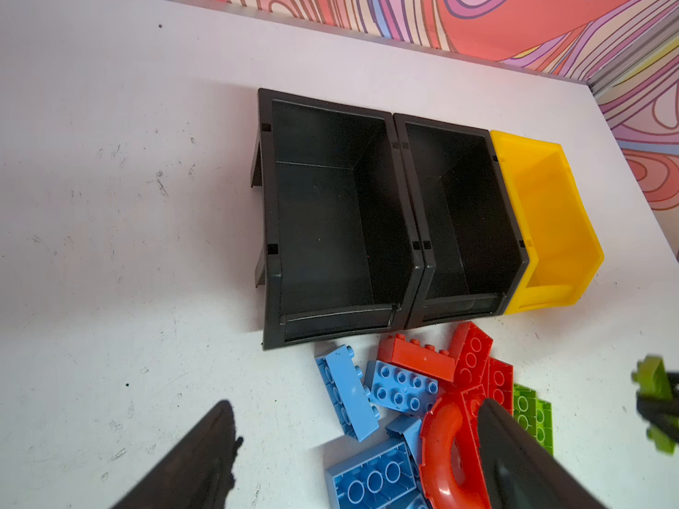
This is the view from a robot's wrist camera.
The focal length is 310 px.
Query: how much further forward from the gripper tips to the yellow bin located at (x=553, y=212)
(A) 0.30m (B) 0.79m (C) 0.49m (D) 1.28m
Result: (A)
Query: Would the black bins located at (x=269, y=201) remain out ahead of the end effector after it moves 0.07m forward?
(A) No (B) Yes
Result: (B)
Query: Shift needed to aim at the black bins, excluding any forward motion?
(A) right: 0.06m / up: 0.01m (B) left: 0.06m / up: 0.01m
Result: (B)
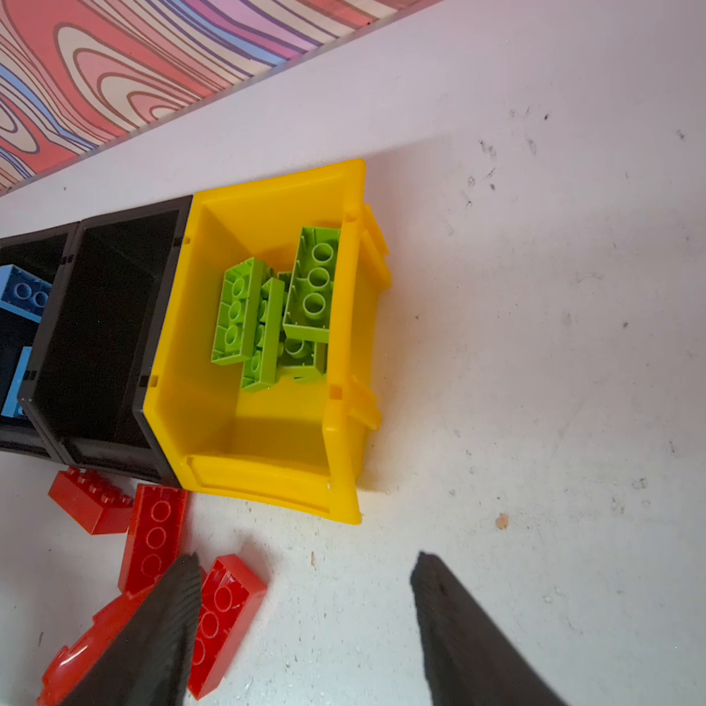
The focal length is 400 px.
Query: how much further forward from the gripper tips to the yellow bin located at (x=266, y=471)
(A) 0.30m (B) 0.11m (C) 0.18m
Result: (B)
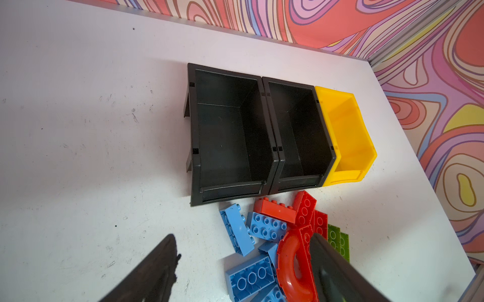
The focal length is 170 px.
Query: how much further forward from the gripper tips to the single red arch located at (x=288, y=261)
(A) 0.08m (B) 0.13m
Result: (A)
